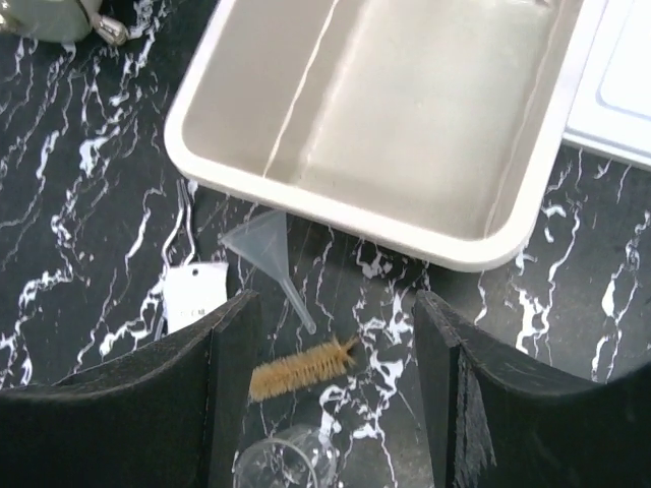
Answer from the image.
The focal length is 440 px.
<question>I'd like the distance from the camera to the spot at (x=495, y=276).</question>
<answer>around 33.8cm</answer>
<question>What is the distance between the spot at (x=601, y=89) and the spot at (x=495, y=276), measured point to point?</question>
<answer>around 16.9cm</answer>
<question>The spot at (x=625, y=126) and the spot at (x=438, y=75): which of them is farther from the lens?</question>
<answer>the spot at (x=438, y=75)</answer>
<question>From where this photo was taken, how far away is the spot at (x=300, y=53)?</question>
<answer>around 36.0cm</answer>
<question>i need the depth for the spot at (x=444, y=223)</question>
<answer>around 35.2cm</answer>
